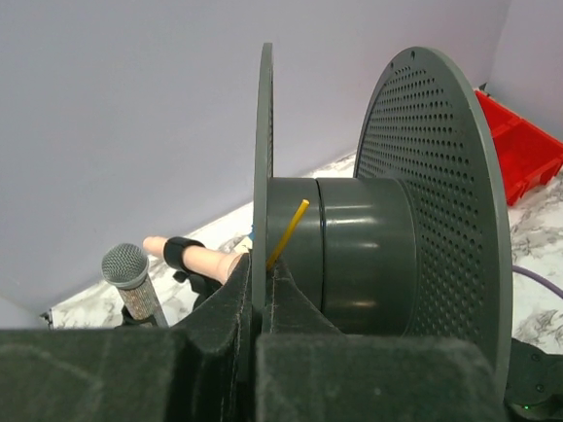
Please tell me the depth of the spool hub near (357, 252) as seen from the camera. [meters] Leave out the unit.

0.155

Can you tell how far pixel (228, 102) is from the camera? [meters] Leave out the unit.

0.669

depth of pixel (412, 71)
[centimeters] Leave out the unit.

16.7

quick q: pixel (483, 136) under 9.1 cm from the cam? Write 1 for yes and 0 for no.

0

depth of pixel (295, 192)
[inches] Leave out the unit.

6.5

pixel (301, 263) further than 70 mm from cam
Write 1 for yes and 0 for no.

1

